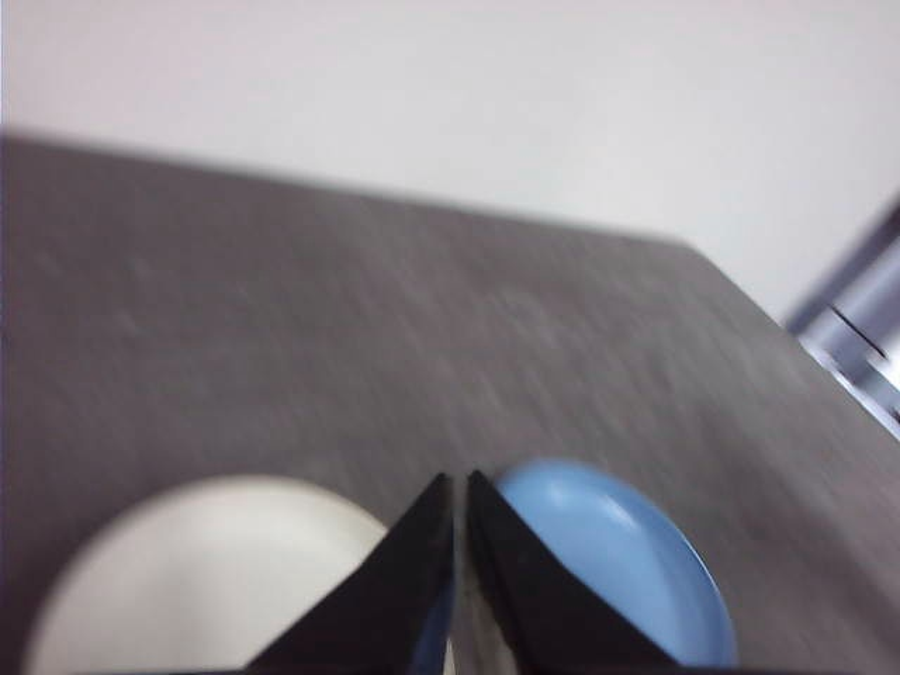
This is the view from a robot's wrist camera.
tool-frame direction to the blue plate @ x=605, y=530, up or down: down
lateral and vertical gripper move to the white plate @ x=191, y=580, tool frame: left: 6 inches and down: 7 inches
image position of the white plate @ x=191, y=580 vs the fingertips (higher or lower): lower
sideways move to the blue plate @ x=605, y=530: right: 5 inches
